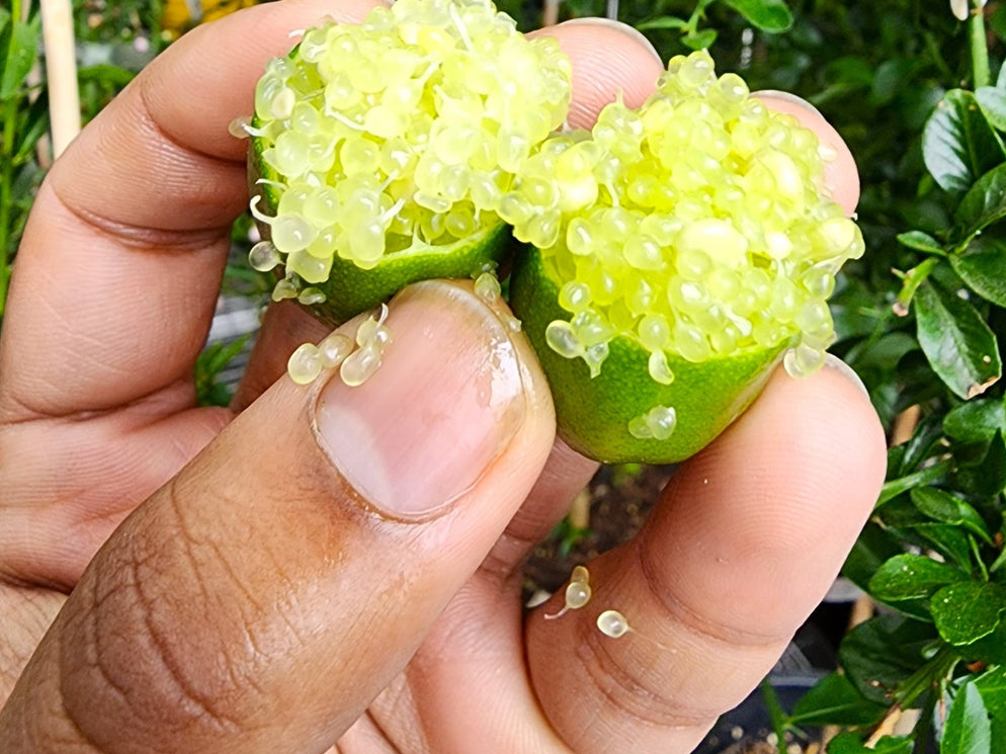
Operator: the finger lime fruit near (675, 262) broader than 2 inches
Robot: No.
